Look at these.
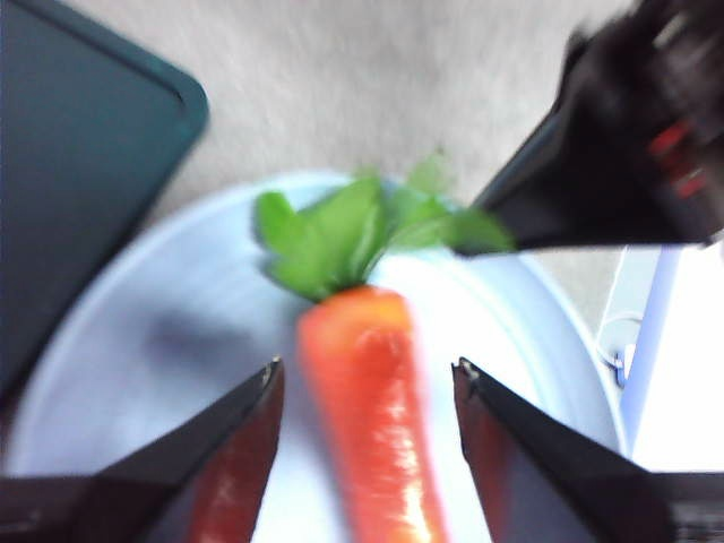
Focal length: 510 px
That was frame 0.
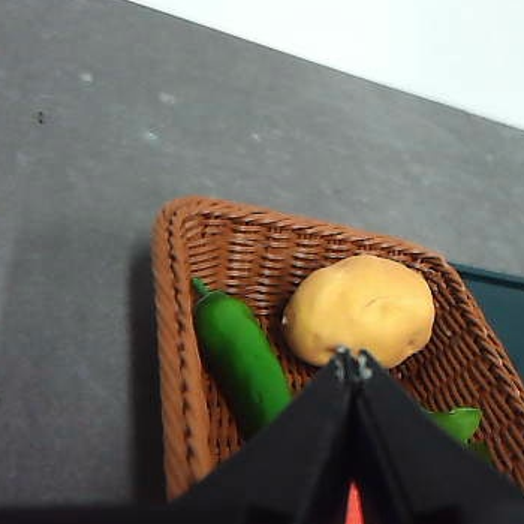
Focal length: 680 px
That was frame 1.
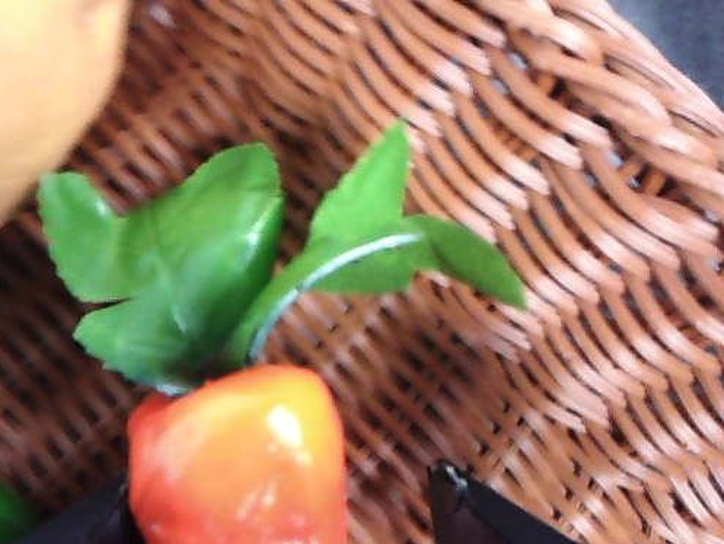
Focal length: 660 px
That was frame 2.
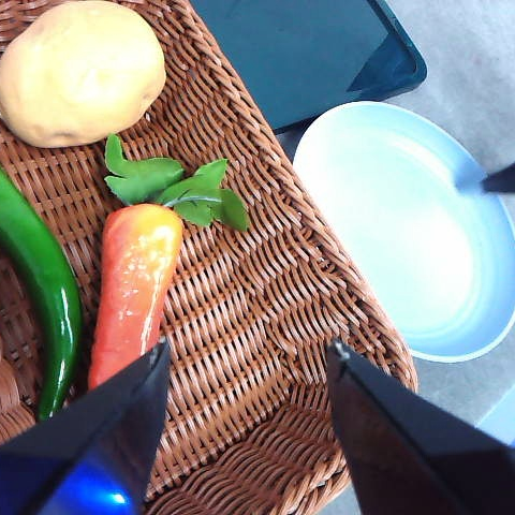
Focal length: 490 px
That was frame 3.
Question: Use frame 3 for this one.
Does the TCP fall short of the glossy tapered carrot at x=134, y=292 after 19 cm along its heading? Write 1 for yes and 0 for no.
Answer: 0

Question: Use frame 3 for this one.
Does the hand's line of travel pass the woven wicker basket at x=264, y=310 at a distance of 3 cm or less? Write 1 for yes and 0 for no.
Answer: 0

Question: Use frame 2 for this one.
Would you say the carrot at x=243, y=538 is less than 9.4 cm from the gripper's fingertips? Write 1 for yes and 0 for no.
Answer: 1

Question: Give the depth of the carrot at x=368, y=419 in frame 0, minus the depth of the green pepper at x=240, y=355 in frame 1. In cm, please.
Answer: -21.3

